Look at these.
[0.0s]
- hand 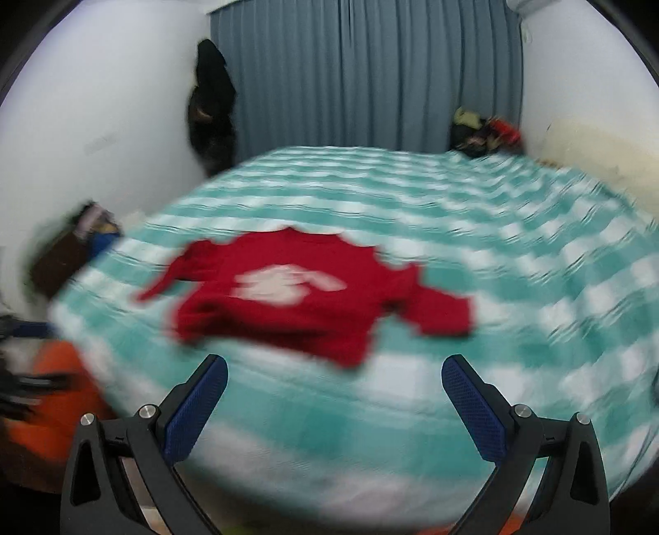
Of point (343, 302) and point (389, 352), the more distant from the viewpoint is point (343, 302).
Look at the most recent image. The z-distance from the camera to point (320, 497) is 22 cm.
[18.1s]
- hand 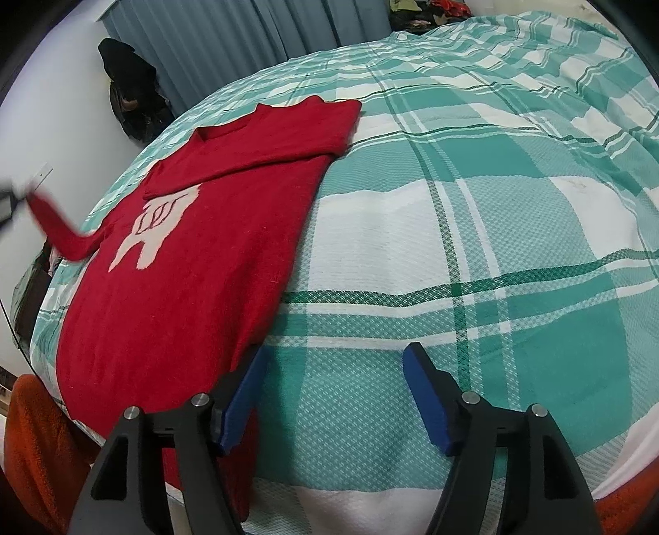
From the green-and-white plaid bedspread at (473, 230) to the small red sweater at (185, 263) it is 18 cm.
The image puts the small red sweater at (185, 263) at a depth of 15 cm.
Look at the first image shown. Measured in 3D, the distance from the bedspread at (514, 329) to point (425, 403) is 23 cm.
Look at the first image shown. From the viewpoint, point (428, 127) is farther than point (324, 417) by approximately 158 cm.
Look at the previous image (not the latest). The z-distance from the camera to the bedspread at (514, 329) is 36 cm.
